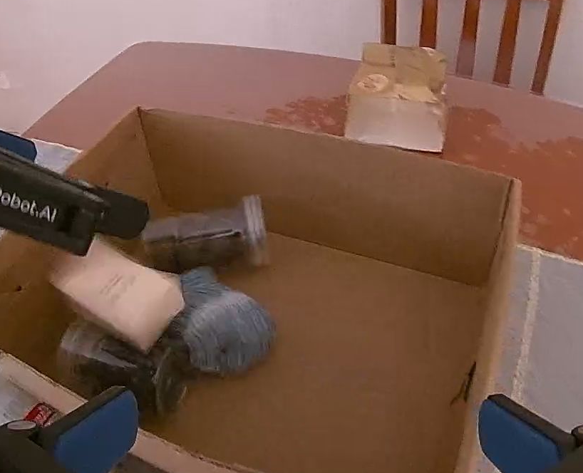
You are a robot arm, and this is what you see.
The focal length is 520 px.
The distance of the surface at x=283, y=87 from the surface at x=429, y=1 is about 55.4 cm.
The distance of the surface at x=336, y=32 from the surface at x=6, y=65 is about 123.0 cm.
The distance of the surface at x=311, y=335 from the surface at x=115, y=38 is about 132.7 cm.
